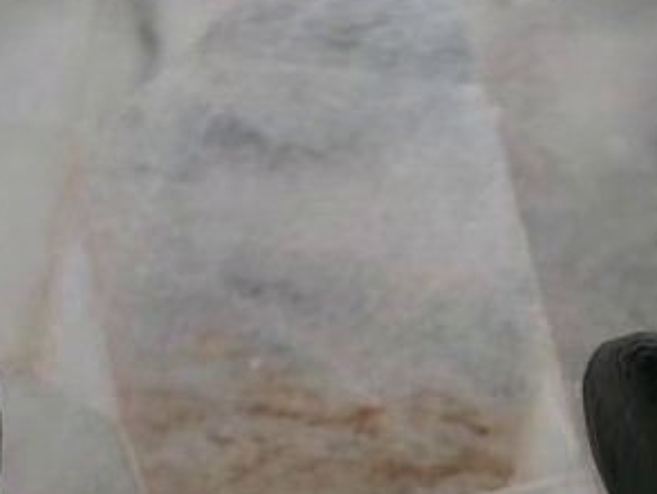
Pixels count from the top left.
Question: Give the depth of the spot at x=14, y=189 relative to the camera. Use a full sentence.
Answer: From the viewpoint of this photo, the spot at x=14, y=189 is 0.720 m away.

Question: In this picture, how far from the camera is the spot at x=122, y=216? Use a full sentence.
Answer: The picture puts the spot at x=122, y=216 at a depth of 0.700 m.

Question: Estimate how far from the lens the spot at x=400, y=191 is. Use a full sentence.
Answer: The spot at x=400, y=191 is at a depth of 0.681 m.

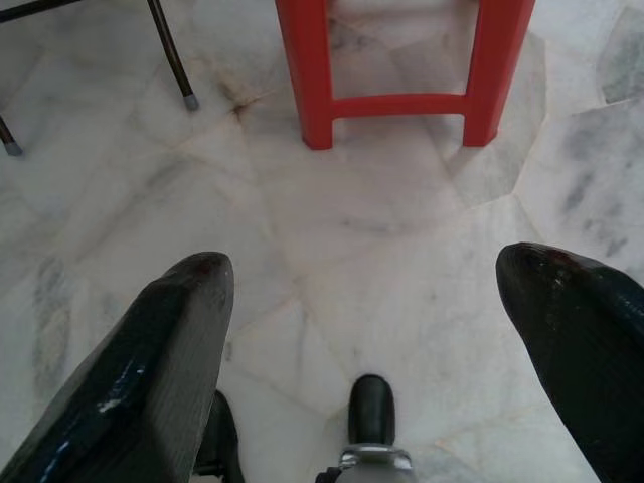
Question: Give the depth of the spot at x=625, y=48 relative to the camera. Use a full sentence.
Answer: From the viewpoint of this photo, the spot at x=625, y=48 is 0.721 m away.

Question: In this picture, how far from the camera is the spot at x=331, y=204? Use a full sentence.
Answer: The picture puts the spot at x=331, y=204 at a depth of 0.735 m.

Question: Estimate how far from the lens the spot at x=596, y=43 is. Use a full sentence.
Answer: The spot at x=596, y=43 is at a depth of 0.731 m.

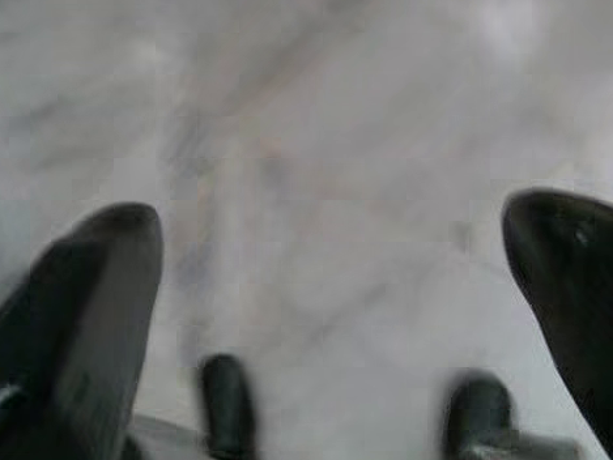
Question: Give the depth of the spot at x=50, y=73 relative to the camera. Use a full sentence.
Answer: From the viewpoint of this photo, the spot at x=50, y=73 is 0.828 m away.

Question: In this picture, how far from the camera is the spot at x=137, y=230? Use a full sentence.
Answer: The picture puts the spot at x=137, y=230 at a depth of 0.087 m.

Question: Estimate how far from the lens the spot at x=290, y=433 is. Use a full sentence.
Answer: The spot at x=290, y=433 is at a depth of 0.638 m.

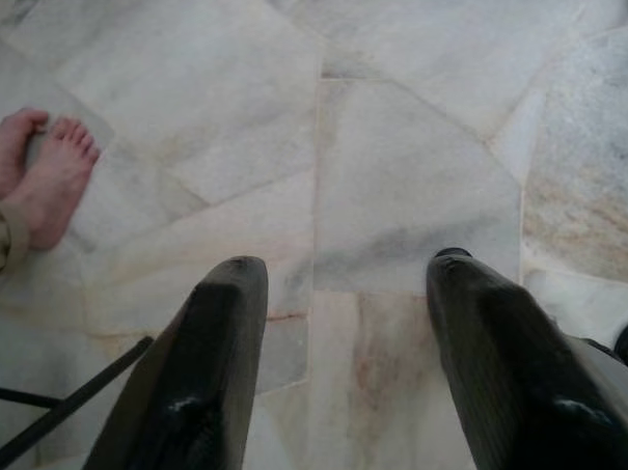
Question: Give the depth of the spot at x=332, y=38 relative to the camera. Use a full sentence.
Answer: From the viewpoint of this photo, the spot at x=332, y=38 is 0.695 m away.

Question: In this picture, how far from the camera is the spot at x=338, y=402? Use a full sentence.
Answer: The picture puts the spot at x=338, y=402 at a depth of 0.667 m.

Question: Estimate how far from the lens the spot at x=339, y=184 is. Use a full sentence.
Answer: The spot at x=339, y=184 is at a depth of 0.678 m.

